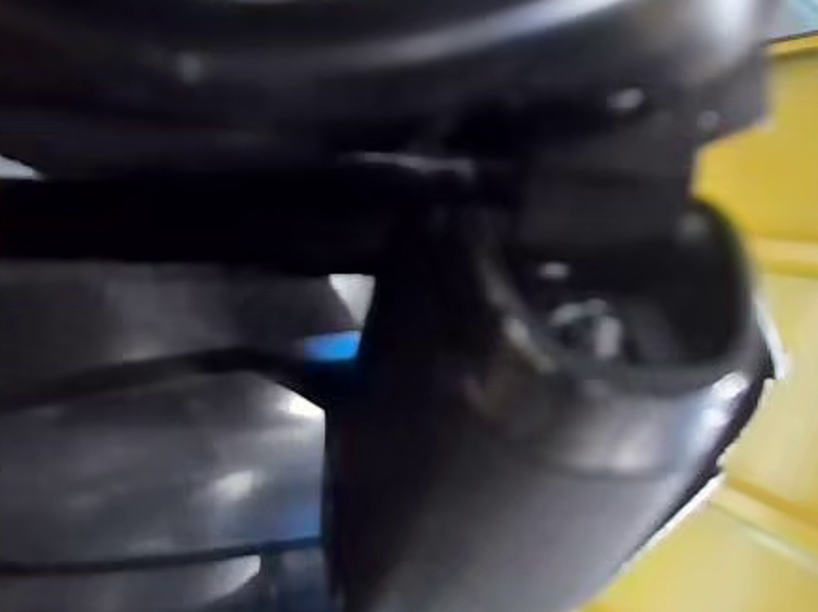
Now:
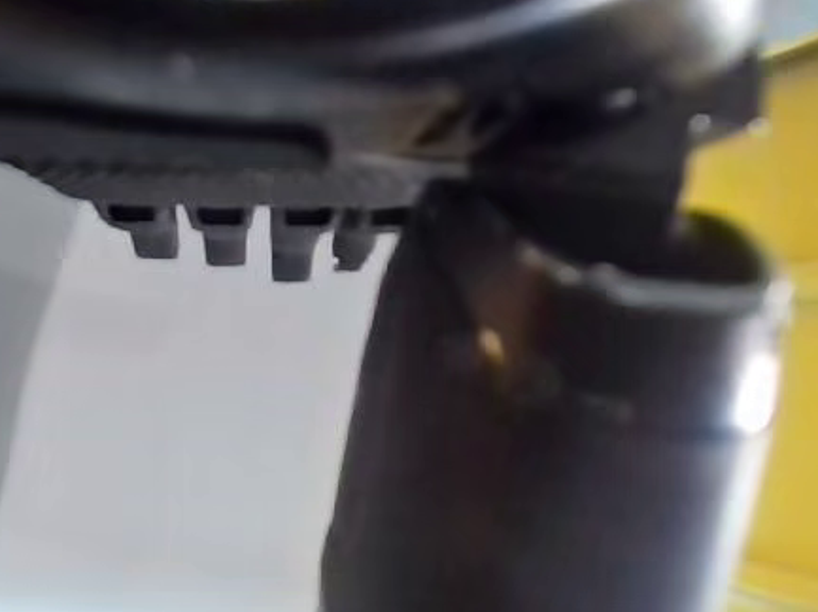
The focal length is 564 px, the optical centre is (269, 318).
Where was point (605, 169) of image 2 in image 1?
on the gripper
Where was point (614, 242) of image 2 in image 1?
on the gripper
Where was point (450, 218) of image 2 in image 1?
on the gripper
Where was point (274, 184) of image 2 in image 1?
on the gripper
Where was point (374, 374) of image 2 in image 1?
on the gripper
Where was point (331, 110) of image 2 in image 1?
on the gripper
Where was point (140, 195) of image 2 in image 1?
on the gripper
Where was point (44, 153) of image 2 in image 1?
on the gripper
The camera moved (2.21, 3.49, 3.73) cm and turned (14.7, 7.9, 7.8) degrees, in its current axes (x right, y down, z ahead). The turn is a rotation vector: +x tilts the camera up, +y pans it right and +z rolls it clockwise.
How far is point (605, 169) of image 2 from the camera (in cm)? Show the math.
Match in image 1: it moves with the camera, so can't triangulate
Estimated depth ≈ 5.1 cm
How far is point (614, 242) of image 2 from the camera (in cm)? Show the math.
Match in image 1: it moves with the camera, so can't triangulate
Estimated depth ≈ 4.8 cm
